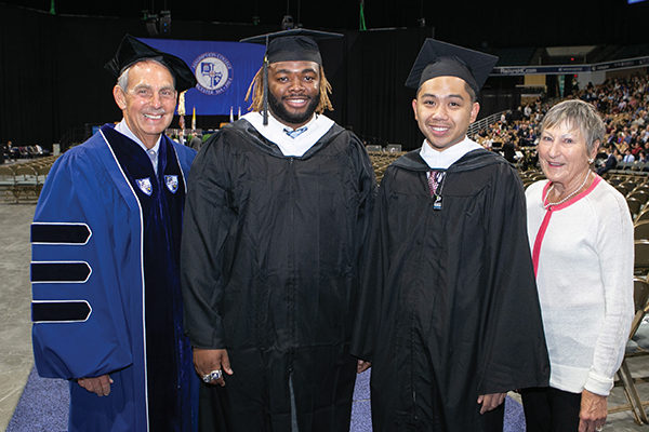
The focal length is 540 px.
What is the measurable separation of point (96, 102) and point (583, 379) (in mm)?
20452

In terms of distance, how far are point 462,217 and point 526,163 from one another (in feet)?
51.1

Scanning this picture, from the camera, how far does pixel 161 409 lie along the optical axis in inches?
83.8

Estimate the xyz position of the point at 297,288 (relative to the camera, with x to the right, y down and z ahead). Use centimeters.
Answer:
(-10, 27, 202)

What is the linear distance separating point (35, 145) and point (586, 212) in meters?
21.0

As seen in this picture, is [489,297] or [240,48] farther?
[240,48]

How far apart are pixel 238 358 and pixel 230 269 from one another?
1.08 ft

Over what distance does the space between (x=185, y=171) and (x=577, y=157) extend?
1504 millimetres

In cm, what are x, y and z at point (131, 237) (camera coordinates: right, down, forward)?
(-71, 8, 200)

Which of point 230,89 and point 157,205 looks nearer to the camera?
point 157,205

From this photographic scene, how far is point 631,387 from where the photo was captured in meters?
2.88

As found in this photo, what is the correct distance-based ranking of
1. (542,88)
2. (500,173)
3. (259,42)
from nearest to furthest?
1. (500,173)
2. (259,42)
3. (542,88)

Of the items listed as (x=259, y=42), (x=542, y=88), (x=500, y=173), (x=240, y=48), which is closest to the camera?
(x=500, y=173)

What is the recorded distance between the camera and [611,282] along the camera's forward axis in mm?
1783

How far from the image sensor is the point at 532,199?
6.67ft

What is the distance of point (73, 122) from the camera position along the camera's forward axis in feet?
65.0

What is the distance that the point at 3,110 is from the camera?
59.3ft

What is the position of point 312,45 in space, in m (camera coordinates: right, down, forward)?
(-0.05, -0.68, 2.17)

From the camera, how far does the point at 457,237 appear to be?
5.94 ft

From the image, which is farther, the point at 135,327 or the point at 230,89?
the point at 230,89

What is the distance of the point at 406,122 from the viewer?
72.0 ft

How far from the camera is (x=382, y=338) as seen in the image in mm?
1953

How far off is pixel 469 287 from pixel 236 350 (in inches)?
34.5
